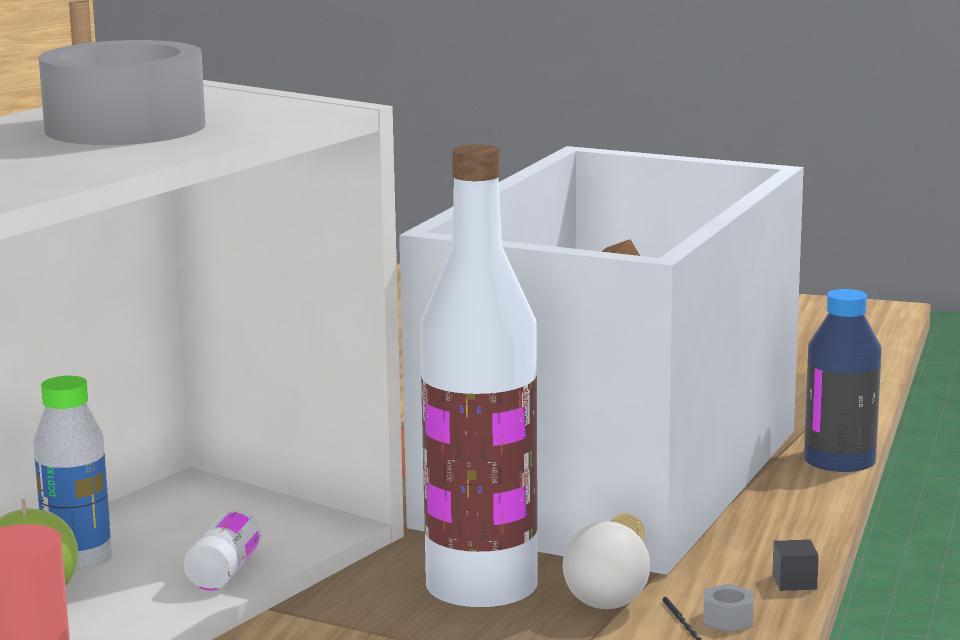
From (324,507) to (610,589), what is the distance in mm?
258

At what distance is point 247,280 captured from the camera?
1454 mm

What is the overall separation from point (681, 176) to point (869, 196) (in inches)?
98.47

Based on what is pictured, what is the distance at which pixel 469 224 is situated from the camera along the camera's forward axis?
1.28m

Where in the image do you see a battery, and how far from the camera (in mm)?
[222,550], 1321 mm

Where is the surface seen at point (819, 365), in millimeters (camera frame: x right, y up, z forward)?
(260, -35, 1541)

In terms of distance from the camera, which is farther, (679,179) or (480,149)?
(679,179)

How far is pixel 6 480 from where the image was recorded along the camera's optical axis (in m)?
1.39

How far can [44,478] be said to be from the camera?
52.97 inches

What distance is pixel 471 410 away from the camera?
1292 mm

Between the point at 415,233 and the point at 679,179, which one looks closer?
the point at 415,233

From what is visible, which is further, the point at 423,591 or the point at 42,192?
the point at 423,591

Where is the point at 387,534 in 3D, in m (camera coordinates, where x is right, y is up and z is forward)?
(-0.066, -0.152, 1.430)

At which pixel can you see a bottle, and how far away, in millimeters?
[843,387], 1536 millimeters

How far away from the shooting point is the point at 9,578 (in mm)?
1171

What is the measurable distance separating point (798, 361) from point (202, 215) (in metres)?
0.61

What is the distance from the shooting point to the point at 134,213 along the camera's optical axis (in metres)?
1.45

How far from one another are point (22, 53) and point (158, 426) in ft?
4.31

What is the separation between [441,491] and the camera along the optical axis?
4.327 ft
